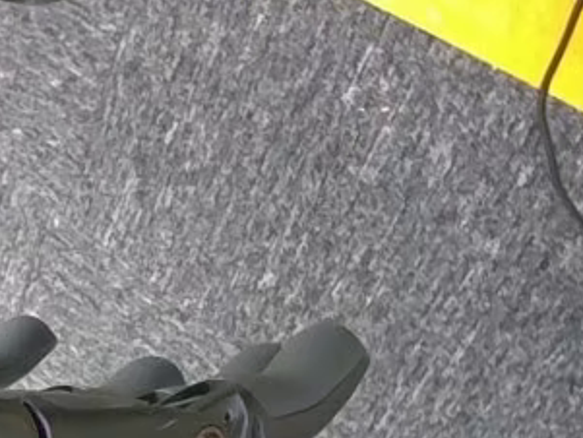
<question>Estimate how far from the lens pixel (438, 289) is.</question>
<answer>0.64 m</answer>
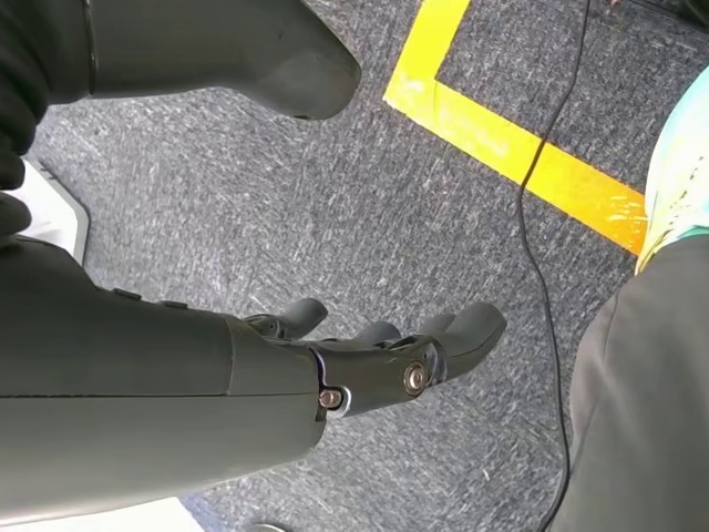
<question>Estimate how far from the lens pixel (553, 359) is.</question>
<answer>0.61 m</answer>
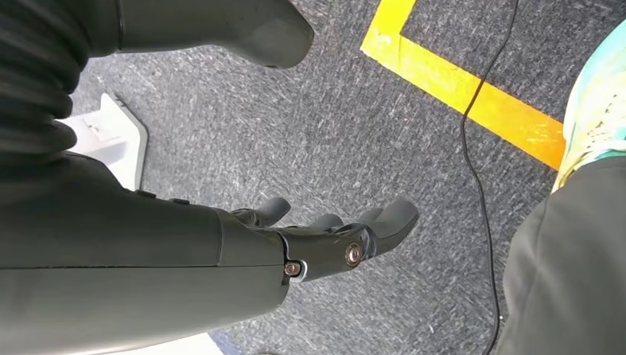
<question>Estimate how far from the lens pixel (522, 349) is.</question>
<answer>0.24 m</answer>
